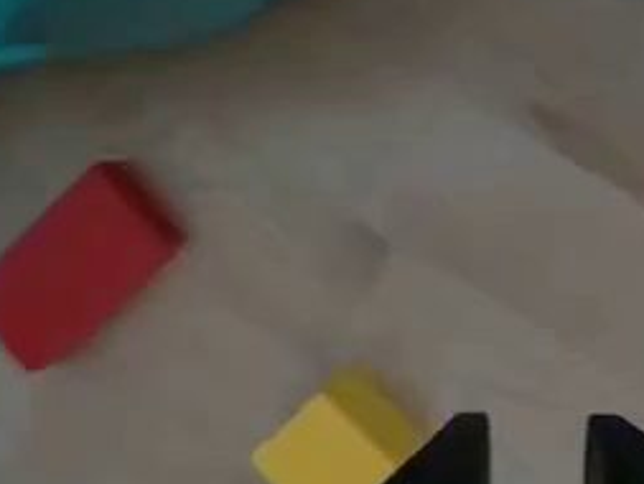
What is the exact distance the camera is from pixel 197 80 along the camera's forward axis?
0.24m

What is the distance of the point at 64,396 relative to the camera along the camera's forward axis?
0.27 metres

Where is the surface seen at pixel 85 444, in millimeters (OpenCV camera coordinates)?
(-72, 63, 266)

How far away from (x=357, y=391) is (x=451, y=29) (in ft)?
0.32

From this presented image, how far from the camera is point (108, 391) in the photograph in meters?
0.26

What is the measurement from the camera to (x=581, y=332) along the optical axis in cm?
21.5

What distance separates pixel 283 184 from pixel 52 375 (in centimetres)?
9.6

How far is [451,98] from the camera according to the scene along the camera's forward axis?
0.22 meters

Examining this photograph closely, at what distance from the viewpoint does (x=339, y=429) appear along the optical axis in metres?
0.21

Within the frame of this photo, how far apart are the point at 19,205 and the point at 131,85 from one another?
5.1 cm

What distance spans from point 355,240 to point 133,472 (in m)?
0.10

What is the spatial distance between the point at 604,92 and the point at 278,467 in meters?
0.13

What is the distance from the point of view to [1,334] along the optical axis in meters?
0.25

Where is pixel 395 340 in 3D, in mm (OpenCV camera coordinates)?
(21, 28, 231)

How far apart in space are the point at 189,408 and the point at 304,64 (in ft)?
0.35

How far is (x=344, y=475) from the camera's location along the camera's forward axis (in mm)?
208

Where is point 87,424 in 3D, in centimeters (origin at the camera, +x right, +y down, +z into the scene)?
(-7.0, 5.6, 26.4)

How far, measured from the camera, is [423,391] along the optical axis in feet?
0.75
